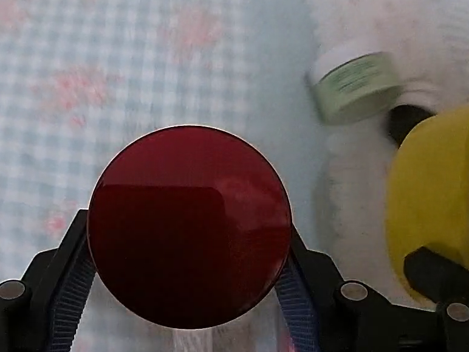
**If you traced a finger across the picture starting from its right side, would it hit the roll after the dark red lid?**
No.

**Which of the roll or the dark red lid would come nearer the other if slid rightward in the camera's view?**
The dark red lid.

